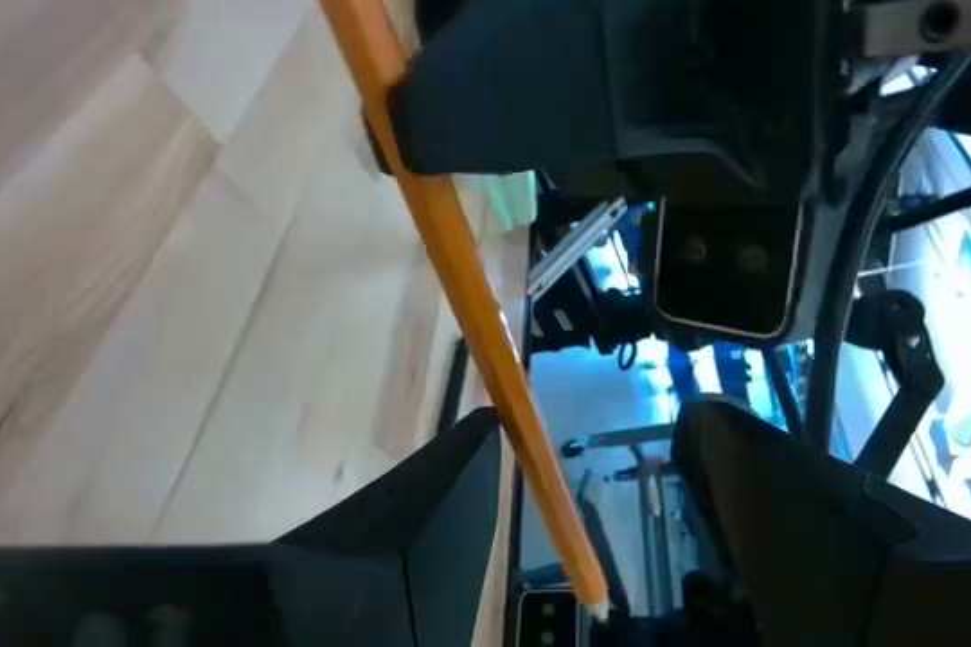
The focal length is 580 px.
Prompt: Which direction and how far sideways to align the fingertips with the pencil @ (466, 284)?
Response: About 2.2 centimetres to the left.

